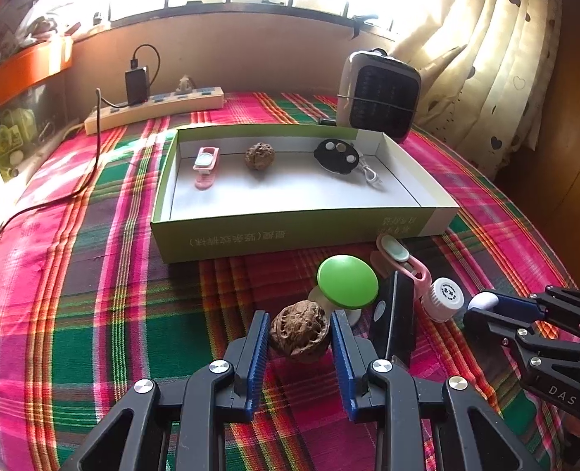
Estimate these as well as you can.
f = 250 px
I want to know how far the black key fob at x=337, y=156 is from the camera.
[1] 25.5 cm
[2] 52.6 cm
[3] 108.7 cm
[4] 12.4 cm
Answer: [1] 25.5 cm
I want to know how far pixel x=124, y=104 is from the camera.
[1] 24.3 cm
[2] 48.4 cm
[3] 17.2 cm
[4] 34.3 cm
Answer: [4] 34.3 cm
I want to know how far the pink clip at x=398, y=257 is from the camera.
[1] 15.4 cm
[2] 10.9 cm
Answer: [1] 15.4 cm
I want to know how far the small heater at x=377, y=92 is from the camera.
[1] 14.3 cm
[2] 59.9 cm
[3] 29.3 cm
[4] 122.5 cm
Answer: [3] 29.3 cm
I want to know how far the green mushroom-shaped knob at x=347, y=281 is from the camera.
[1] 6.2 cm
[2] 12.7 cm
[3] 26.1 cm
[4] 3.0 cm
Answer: [2] 12.7 cm
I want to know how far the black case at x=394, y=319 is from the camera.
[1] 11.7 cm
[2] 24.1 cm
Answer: [1] 11.7 cm
